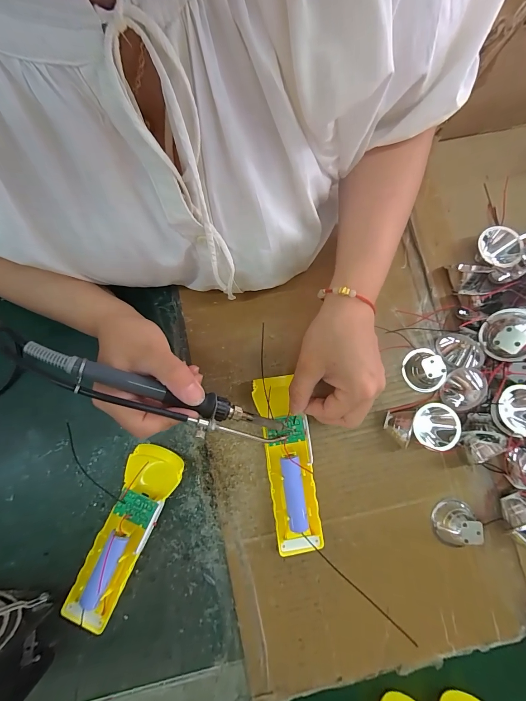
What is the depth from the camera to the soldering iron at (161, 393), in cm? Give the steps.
Edges: (22, 352), (287, 429)
Actual size across the line of sight ~ 20.9 cm
Size in the image = sqrt((287 - 22)**2 + (429 - 352)**2) = 276 px
Focal length ~ 310 px
Distance = focal length * actual size / size in the image = 310 * 20.9 / 276 = 23.5 cm
